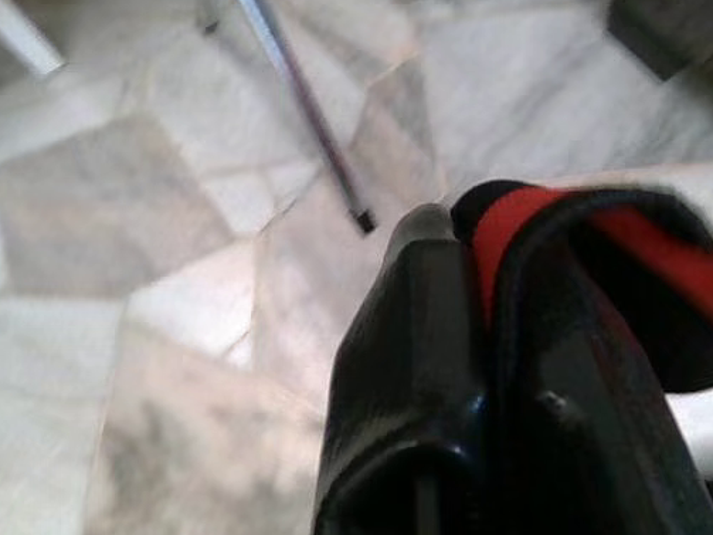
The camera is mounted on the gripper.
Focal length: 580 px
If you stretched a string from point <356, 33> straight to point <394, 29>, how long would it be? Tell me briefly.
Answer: Just about 5.6 centimeters.
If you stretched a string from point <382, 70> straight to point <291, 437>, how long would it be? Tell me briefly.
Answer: Just about 50.5 centimeters.
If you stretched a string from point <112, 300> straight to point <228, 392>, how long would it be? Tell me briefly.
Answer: Just about 19.5 centimeters.
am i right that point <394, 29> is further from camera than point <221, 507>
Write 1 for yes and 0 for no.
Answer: 1
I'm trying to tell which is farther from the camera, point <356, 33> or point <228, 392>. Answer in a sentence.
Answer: Point <356, 33> is the farther one.
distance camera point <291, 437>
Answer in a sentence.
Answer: It's roughly 67.0 centimeters from the lens.
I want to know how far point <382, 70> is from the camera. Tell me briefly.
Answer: 80.2 centimeters or so.
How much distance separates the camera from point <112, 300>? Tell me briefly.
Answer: Somewhere near 73.8 centimeters.
